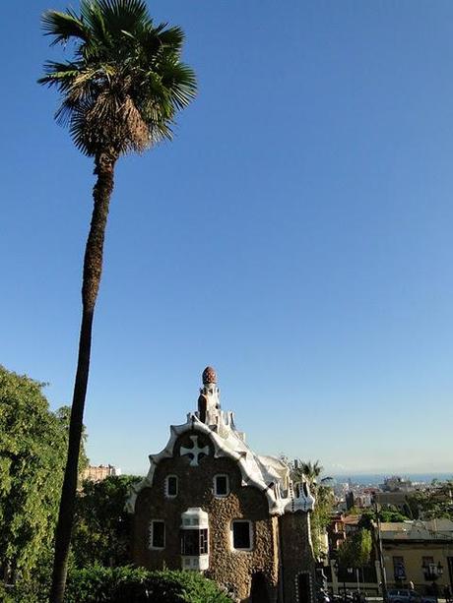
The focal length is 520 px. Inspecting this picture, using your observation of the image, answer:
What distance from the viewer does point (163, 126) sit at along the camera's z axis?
12727 mm

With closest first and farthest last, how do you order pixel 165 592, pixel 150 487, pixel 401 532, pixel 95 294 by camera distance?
1. pixel 95 294
2. pixel 165 592
3. pixel 150 487
4. pixel 401 532

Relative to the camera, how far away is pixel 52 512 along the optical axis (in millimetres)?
22062

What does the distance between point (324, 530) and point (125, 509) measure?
24823 millimetres

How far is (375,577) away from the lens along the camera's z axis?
42.5m

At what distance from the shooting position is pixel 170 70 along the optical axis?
1232 centimetres

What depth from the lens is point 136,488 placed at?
26344 mm

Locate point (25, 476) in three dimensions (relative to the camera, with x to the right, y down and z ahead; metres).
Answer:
(-8.24, 7.17, 21.34)

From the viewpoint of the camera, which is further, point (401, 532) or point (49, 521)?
point (401, 532)

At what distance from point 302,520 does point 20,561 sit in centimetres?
1254

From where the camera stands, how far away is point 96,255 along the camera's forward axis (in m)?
11.6

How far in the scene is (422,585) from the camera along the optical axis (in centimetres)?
3528

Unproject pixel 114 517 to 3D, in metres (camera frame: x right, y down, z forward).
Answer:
(-5.98, 11.60, 27.92)

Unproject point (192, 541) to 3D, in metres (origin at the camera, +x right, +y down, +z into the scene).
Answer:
(-1.55, 10.96, 23.80)

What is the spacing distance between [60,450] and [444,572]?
92.9ft

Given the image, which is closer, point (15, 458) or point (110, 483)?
point (15, 458)

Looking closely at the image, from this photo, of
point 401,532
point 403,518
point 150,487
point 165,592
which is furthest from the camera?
point 403,518

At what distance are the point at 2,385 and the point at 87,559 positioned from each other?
1029cm

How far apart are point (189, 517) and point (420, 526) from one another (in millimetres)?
23899

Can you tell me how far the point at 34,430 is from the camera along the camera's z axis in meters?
23.8

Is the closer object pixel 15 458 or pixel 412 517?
pixel 15 458

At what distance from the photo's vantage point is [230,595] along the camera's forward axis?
2306 cm

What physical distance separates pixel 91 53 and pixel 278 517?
21.5 m
